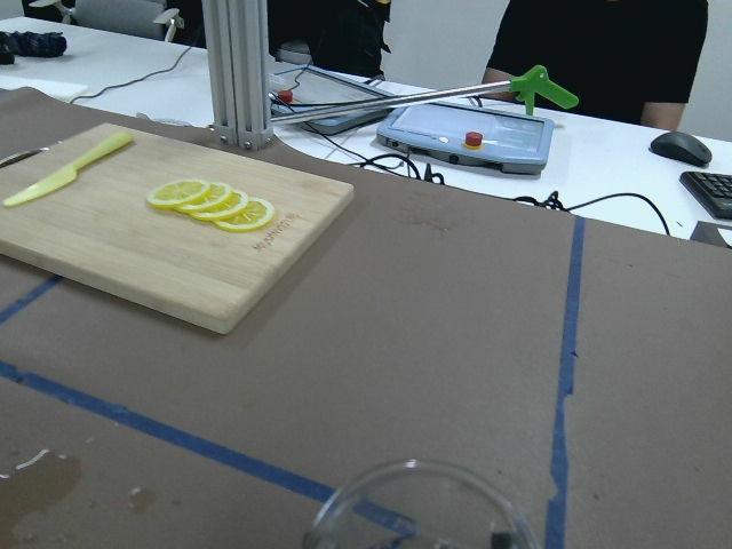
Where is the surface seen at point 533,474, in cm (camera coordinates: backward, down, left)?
(-31.2, 11.9, -9.8)

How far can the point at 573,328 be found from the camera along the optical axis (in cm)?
42.1

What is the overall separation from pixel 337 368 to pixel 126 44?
4.427 ft

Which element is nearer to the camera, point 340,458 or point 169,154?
point 340,458

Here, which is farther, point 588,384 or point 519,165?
point 519,165

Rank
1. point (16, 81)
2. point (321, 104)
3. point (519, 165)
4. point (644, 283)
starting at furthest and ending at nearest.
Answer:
1. point (16, 81)
2. point (321, 104)
3. point (519, 165)
4. point (644, 283)

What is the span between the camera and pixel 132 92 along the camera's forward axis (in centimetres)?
108.4

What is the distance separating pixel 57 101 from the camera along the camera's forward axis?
0.73m

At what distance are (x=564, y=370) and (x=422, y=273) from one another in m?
0.14

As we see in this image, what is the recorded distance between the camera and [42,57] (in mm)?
1230

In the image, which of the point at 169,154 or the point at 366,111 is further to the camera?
the point at 366,111

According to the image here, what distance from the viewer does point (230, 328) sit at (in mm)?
386

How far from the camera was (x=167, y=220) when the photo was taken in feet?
1.55

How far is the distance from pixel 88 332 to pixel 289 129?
0.66 metres

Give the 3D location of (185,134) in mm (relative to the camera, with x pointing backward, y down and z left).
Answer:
(-657, -172, 225)

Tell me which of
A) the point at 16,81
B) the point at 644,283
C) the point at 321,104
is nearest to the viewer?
the point at 644,283

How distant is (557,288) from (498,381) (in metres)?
0.13

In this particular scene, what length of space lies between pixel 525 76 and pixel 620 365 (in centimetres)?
77.0

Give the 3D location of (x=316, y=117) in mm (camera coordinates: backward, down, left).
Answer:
(-940, -276, 91)

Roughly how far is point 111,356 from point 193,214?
6.23 inches

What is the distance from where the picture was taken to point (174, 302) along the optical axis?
1.279 feet

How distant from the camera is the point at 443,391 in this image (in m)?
0.36

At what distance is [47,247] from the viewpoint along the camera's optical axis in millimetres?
430
